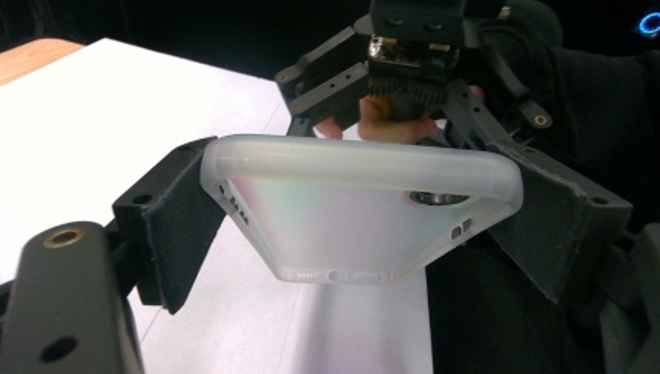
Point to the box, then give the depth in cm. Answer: I'd need a view that shows the box, and this one doesn't.
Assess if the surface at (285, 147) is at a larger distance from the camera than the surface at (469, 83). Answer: no
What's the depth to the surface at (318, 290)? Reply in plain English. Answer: It's 27.6 cm away.
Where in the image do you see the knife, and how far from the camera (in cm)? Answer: I can't see the knife here.
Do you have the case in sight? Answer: yes
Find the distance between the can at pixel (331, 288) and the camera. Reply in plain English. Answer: This photo doesn't show any can.
